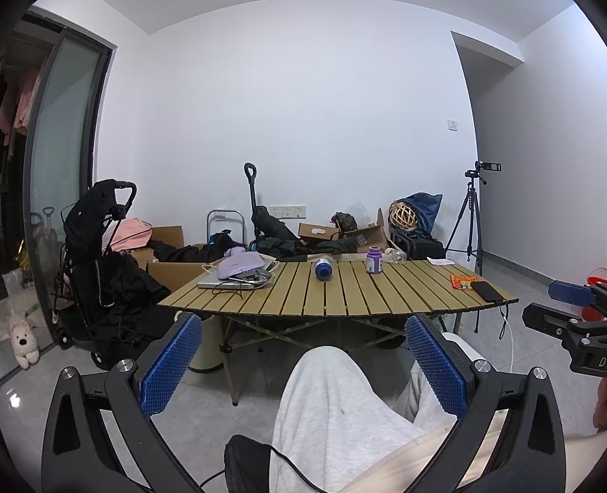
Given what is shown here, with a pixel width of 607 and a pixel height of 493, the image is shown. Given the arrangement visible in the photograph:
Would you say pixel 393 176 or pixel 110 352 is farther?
pixel 393 176

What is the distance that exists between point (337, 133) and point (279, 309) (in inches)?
54.68

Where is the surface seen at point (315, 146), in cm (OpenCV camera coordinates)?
(8.6, -70.9, 161.1)

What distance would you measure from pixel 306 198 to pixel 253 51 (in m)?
1.351

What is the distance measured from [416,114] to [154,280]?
2.051m

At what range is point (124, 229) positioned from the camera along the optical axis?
54.48 inches

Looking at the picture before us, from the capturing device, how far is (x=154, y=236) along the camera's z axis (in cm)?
166.8

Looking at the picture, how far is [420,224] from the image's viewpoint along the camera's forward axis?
4.708 feet

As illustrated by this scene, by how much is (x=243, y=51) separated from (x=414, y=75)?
4.643ft

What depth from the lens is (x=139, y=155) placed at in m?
1.661

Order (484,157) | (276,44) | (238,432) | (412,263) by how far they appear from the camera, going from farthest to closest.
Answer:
1. (484,157)
2. (276,44)
3. (412,263)
4. (238,432)

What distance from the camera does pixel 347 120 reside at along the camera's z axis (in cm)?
156.1

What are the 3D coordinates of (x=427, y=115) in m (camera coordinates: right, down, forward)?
(0.959, -1.019, 1.489)

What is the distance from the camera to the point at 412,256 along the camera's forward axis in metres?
1.103

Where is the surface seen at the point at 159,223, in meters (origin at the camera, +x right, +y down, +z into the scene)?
(-1.187, -0.190, 1.741)

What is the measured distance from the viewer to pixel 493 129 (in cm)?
182.6

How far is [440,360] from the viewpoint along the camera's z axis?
0.078 meters

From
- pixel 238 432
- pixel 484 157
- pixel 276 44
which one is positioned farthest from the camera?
pixel 484 157

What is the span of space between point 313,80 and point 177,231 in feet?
5.122

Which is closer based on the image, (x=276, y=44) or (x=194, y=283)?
(x=194, y=283)

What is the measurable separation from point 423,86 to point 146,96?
7.945ft

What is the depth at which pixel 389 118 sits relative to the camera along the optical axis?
152.9 centimetres

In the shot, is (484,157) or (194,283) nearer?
(194,283)
